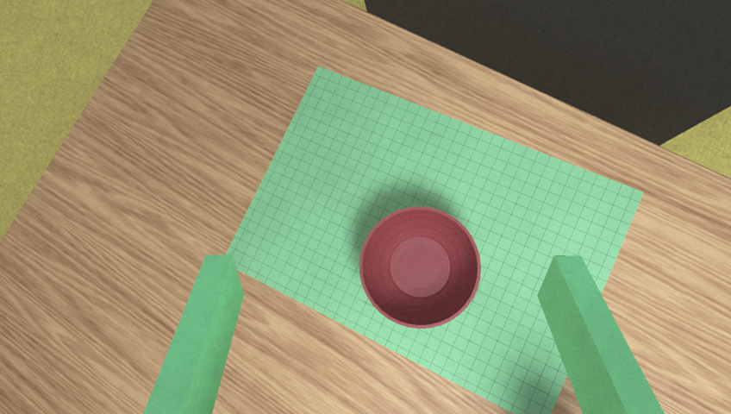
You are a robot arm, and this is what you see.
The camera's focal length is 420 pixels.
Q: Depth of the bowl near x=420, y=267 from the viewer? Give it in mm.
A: 433
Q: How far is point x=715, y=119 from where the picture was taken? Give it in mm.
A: 1025
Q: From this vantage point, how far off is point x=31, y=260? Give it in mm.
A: 510
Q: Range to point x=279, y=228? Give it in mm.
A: 467
